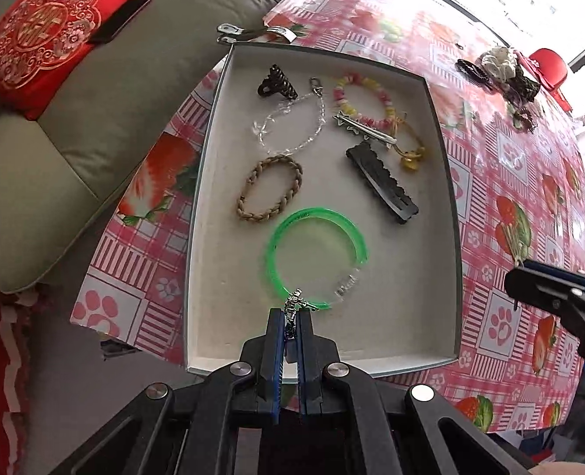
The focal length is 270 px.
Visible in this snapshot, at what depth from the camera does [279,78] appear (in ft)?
0.711

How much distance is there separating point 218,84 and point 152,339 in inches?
8.53

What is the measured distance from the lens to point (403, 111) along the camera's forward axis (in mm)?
256

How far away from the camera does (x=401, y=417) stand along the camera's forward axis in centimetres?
6.2

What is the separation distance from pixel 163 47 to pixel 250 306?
46.2 centimetres

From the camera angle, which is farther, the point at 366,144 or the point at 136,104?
the point at 136,104

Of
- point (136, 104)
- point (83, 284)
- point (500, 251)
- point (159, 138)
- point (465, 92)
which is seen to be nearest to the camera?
point (83, 284)

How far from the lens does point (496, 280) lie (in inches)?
9.36

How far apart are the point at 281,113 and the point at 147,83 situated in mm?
282

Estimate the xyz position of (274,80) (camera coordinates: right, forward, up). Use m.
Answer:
(-0.016, 0.219, 0.146)

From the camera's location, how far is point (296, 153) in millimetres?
226

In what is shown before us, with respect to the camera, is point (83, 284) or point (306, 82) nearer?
point (83, 284)

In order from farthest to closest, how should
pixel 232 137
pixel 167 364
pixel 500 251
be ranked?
1. pixel 167 364
2. pixel 500 251
3. pixel 232 137

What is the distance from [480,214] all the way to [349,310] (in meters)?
0.194

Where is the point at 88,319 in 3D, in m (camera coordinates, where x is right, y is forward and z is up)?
(-0.149, 0.149, -0.059)

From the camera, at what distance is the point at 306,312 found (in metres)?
0.117

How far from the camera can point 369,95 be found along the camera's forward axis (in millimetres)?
254

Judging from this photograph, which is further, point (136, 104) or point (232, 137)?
point (136, 104)

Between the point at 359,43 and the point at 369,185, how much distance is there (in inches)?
8.76

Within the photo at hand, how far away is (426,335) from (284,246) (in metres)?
0.151

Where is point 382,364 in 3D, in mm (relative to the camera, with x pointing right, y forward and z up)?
(72, 188, -100)

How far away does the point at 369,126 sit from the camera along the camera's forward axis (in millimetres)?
240

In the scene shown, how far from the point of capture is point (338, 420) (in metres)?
0.064
